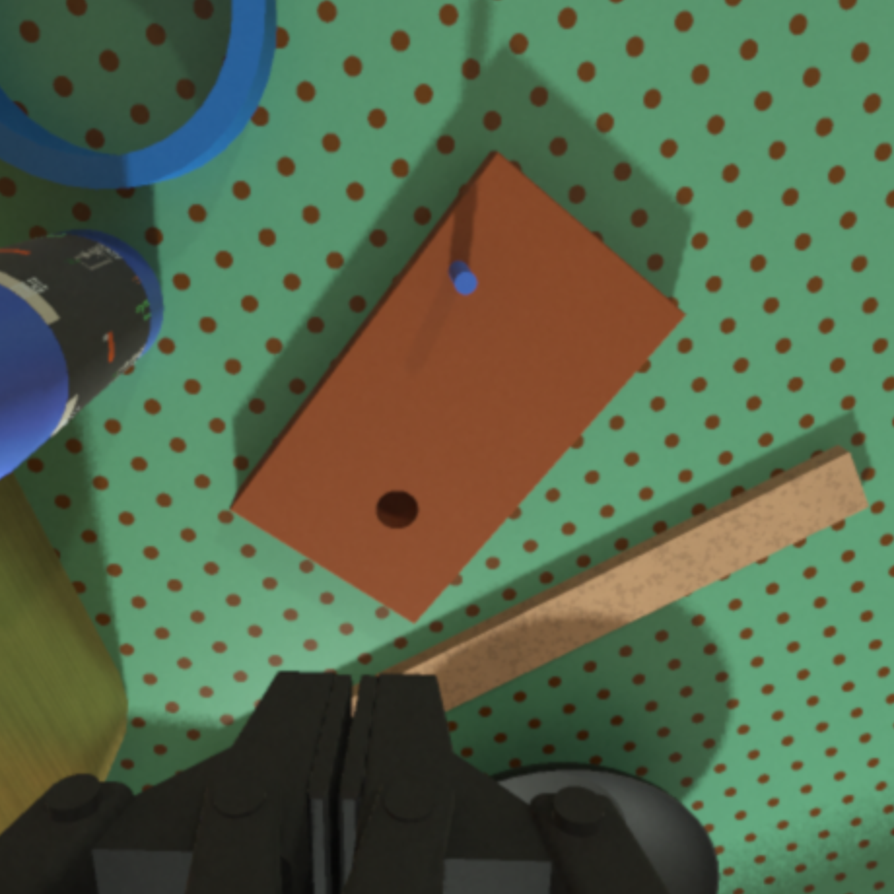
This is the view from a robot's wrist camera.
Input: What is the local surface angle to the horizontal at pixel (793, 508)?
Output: 0°
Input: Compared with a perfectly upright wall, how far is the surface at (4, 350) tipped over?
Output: 18°
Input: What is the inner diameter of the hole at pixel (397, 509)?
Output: 0.6 inches
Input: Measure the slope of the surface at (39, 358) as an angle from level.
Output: 89°
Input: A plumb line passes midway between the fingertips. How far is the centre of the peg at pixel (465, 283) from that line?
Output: 1.7 inches
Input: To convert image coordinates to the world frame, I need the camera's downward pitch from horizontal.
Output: 68°
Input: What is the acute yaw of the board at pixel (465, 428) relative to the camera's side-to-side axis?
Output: 52°
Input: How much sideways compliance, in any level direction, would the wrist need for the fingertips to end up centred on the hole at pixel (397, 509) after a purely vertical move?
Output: 1.7 inches
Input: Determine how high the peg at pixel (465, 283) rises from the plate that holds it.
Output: 0.8 inches
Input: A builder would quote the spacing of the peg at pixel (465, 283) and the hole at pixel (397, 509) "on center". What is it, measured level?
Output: 3.2 inches
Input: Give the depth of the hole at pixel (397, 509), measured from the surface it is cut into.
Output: 0.5 inches
